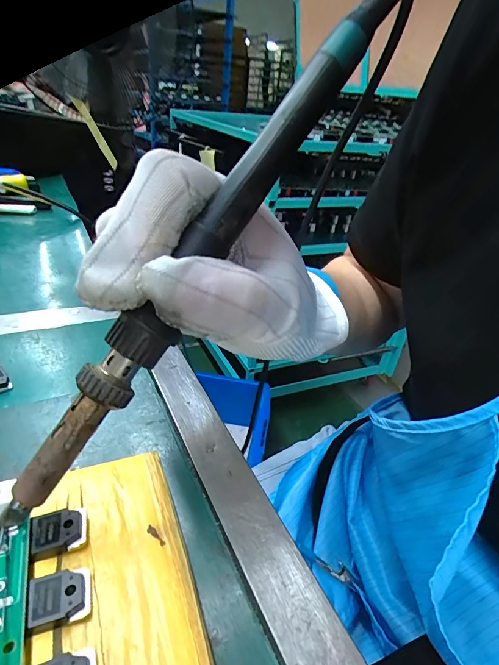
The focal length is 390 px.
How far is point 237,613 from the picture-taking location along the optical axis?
5.21 inches

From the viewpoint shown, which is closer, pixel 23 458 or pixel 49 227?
pixel 23 458

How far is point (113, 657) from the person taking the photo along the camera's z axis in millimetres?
106

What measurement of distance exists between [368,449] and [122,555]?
0.907 feet

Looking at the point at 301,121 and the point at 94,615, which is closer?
the point at 94,615

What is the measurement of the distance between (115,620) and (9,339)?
20.5 cm

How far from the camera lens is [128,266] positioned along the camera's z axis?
12.0 centimetres

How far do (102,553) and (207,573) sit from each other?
41 mm

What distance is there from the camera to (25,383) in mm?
233

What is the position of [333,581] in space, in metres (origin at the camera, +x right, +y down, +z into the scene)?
(0.067, 0.198, 0.289)

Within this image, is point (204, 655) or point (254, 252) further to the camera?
point (254, 252)

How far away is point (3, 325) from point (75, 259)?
131 mm

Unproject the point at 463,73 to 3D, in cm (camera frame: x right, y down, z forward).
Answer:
(10.0, -12.0, 19.5)

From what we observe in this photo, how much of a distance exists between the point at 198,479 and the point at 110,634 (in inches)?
2.98

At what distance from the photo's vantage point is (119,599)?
12.0 cm

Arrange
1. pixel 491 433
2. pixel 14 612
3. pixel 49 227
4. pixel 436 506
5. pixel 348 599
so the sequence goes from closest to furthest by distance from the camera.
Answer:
pixel 14 612 < pixel 491 433 < pixel 436 506 < pixel 348 599 < pixel 49 227

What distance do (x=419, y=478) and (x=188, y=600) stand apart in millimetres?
154

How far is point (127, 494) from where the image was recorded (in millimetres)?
155

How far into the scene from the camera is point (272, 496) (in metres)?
0.320

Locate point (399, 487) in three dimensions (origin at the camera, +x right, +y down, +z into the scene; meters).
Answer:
(0.094, 0.098, 0.236)

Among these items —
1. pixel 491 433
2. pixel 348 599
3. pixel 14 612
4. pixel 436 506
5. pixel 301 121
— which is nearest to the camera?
pixel 14 612

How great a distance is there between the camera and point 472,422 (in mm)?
181

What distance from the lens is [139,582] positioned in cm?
12.5
